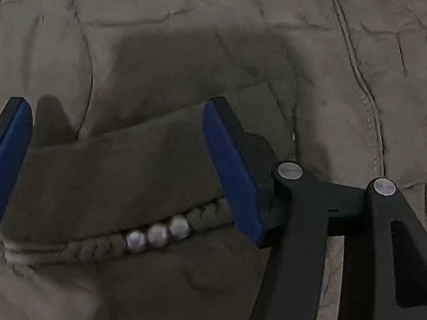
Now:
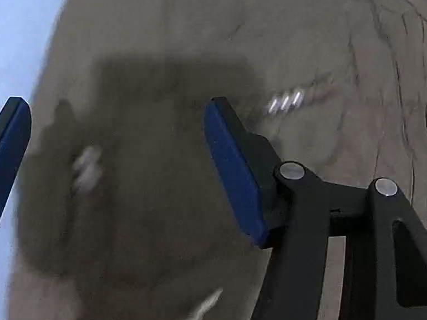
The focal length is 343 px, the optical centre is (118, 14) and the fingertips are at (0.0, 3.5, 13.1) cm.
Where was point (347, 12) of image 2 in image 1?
[294, 63]
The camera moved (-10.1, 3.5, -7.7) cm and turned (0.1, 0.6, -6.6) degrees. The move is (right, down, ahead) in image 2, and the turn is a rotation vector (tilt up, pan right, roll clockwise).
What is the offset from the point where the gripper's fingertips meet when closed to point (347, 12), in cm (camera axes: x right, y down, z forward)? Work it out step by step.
Same point in image 1: (294, 63)
Lens distortion: too large to triangulate
Depth by eye ≈ 23.0 cm
Right of the camera ≈ 18.4 cm
Down from the camera ≈ -0.2 cm
Offset = (right, down, depth) − fingertips = (18.4, -0.2, 23.0) − (0.0, 3.5, 13.1) = (18.4, -3.7, 9.9) cm
Between the fingers? no
